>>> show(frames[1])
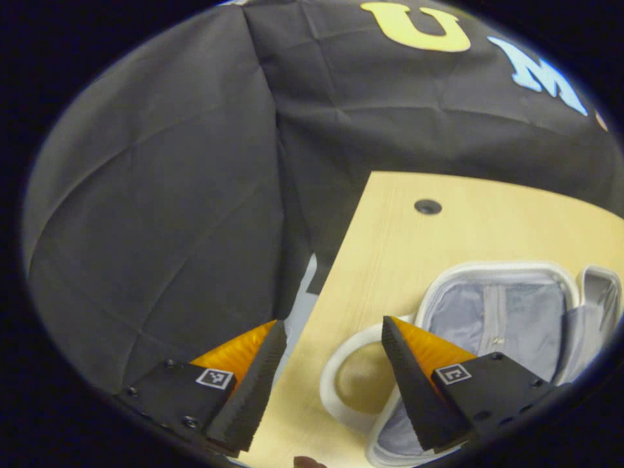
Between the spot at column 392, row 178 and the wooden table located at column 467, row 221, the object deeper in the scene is the spot at column 392, row 178.
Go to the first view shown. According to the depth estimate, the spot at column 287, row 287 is ninety-seven centimetres from the camera.
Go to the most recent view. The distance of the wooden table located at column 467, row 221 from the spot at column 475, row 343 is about twenty-nine centimetres.
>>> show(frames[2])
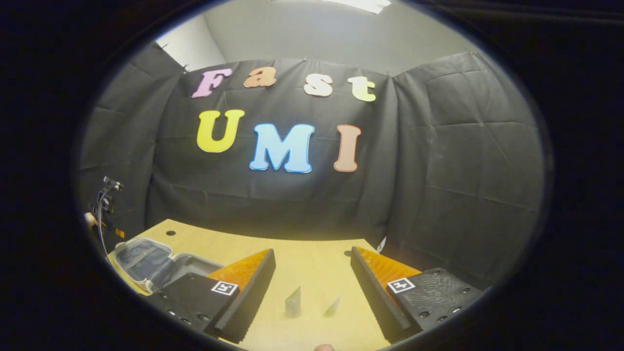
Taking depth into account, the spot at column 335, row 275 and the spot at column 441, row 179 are seventy-five centimetres apart.
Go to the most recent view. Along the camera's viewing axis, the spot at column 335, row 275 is fifty-two centimetres out.
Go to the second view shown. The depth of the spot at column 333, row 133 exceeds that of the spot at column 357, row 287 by forty-two centimetres.
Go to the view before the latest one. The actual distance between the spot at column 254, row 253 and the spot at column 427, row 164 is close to seventy-four centimetres.
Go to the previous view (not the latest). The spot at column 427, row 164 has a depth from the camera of sixty-two centimetres.
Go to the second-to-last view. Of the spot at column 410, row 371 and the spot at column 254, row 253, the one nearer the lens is the spot at column 410, row 371.
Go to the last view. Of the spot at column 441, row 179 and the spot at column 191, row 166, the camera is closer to the spot at column 441, row 179.
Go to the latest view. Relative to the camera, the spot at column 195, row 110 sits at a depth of seventy-four centimetres.
